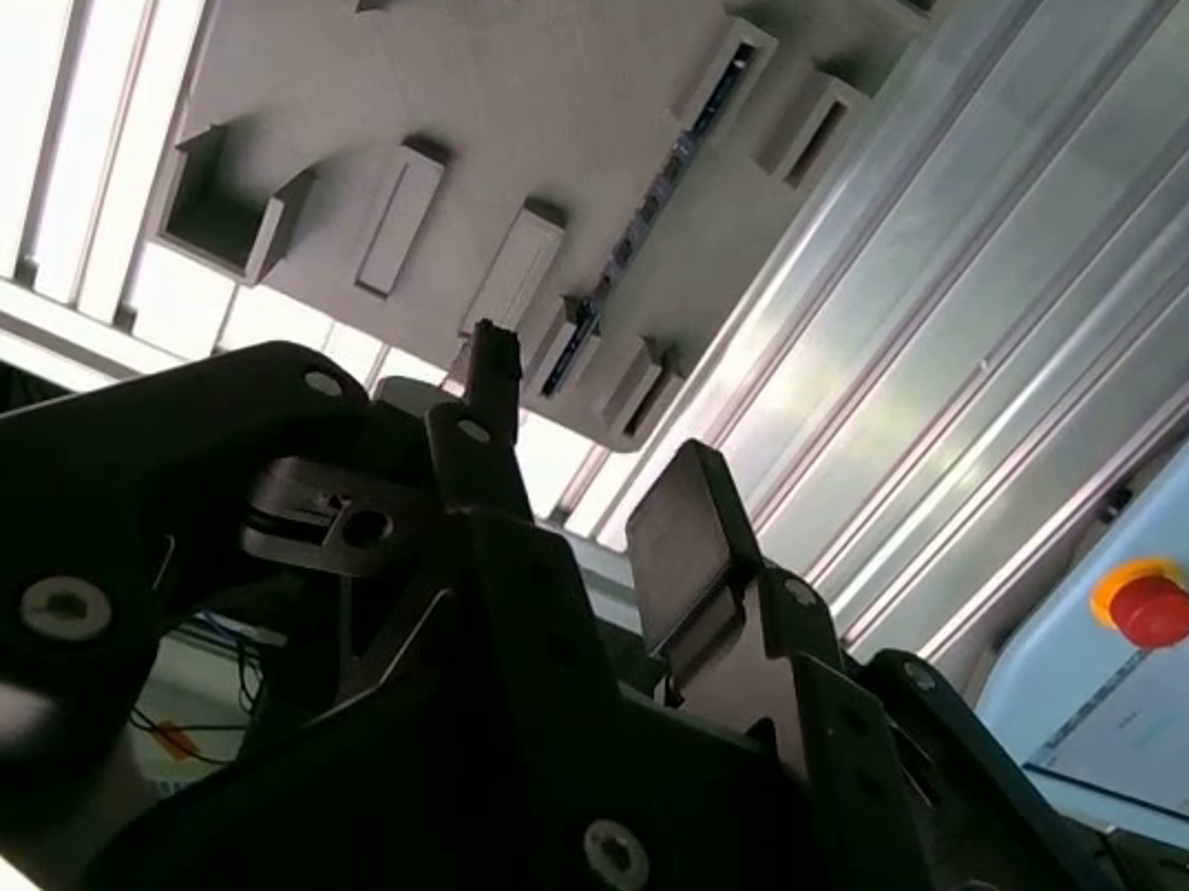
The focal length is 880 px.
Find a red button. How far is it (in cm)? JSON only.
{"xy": [1152, 609], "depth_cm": 34.8}
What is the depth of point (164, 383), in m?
0.094
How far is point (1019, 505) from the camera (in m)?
0.385
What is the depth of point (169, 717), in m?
1.443
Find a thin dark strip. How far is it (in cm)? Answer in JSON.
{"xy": [664, 177], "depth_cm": 30.5}
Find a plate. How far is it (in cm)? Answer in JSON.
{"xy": [551, 98], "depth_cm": 29.7}
